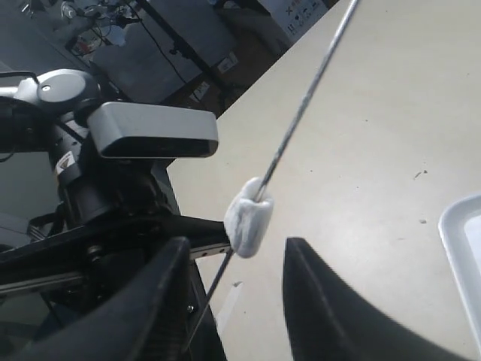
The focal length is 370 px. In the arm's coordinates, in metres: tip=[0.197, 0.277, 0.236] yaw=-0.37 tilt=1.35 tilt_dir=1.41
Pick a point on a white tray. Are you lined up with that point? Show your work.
White tray: pixel (460, 222)
Spot straight below the gripper: below the picture
Gap right in the picture ≈ 0.054 m
Gap up in the picture ≈ 0.162 m
Picture right, in the arm's axes = (cos(yaw), sin(yaw)) = (cos(-0.37), sin(-0.37)) = (0.932, -0.362)
Picture up, in the arm's axes = (-sin(yaw), cos(yaw)) = (0.362, 0.932)
Move = gap right * picture right + gap up * picture up = 0.054 * (0.932, -0.362) + 0.162 * (0.362, 0.932) = (0.109, 0.131) m
Goal = tip + move = (0.197, 0.277) + (0.109, 0.131) = (0.306, 0.408) m
Distance to move = sqrt(0.109^2 + 0.131^2) = 0.170 m
Lined up (within 0.02 m)? 0.170 >= 0.02, so no
